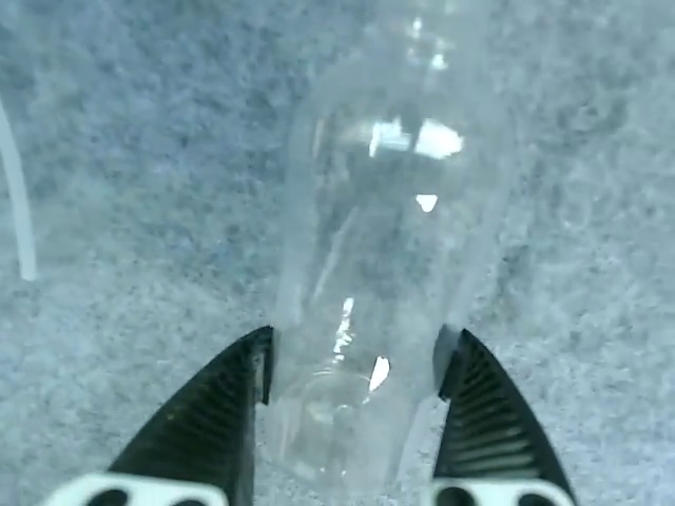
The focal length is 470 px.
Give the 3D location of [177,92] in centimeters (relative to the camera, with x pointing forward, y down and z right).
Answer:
(11.3, -3.8, -4.1)

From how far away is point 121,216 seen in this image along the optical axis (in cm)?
12.5

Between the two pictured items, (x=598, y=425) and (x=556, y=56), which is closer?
(x=556, y=56)

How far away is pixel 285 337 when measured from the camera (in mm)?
132

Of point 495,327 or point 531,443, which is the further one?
point 495,327

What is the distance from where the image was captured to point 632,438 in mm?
155

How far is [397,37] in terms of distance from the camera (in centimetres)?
10.9

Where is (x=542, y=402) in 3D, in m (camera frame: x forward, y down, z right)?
(0.150, 0.047, 0.061)

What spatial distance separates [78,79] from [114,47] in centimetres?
1.2

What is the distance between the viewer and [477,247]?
126 millimetres

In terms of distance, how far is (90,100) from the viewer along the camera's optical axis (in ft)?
0.373

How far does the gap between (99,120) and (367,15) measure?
68 mm

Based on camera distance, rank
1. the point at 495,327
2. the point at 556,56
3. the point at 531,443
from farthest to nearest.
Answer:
the point at 495,327 > the point at 556,56 > the point at 531,443

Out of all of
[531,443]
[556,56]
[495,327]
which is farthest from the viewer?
[495,327]

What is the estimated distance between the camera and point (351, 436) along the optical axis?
14.4 cm

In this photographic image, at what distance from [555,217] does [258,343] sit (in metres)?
0.083

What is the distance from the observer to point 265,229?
127 mm

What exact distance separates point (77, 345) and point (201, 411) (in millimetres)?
73

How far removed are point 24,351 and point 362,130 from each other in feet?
0.394

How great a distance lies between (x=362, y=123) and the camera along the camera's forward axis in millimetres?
110

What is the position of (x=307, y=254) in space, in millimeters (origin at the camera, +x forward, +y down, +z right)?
(124, 0, -11)
